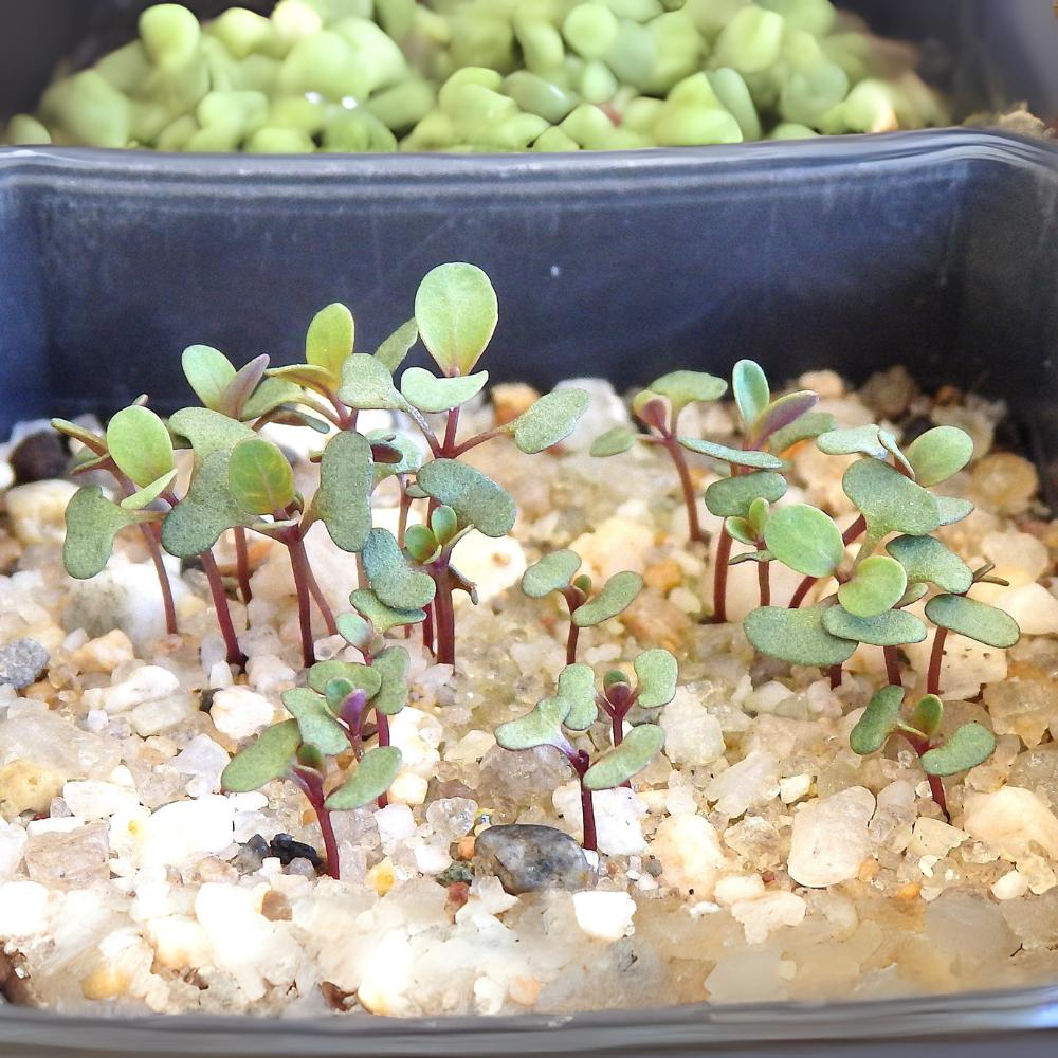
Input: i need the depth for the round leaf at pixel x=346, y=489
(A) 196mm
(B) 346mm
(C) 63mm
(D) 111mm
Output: (D) 111mm
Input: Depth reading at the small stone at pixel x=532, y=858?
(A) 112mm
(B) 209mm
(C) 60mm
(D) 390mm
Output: (A) 112mm
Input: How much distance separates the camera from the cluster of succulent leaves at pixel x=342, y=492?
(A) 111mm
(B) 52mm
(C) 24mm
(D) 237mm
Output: (A) 111mm
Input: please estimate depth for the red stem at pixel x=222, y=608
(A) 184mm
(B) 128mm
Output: (B) 128mm
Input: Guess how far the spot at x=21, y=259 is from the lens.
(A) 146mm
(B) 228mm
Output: (A) 146mm
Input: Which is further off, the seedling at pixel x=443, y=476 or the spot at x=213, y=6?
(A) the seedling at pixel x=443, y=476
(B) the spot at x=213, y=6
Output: (B) the spot at x=213, y=6
